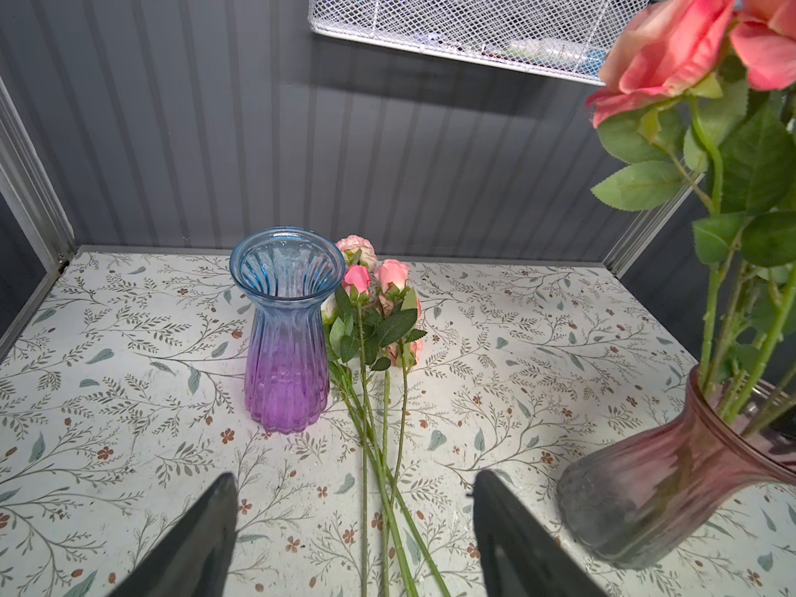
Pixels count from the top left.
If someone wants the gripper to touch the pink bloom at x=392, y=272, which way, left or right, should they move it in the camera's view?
right
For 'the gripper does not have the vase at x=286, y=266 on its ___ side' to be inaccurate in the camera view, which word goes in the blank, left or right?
left
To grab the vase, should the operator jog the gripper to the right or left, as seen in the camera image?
left
